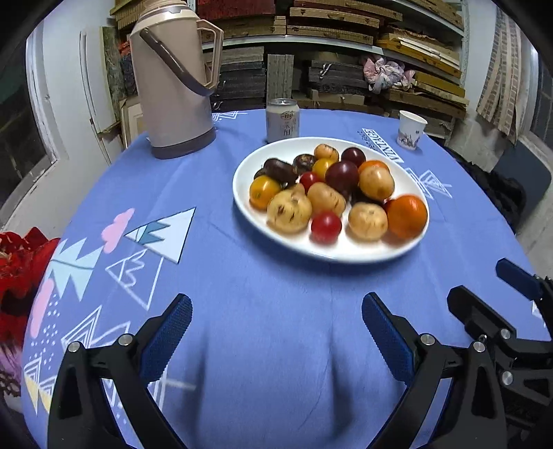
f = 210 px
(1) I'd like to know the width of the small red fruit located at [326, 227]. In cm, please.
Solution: Best guess: 3.2 centimeters.
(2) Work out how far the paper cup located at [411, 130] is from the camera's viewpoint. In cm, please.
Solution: It's roughly 37.7 centimeters from the lens.
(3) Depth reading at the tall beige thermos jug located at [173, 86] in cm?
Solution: It's 28.5 centimeters away.
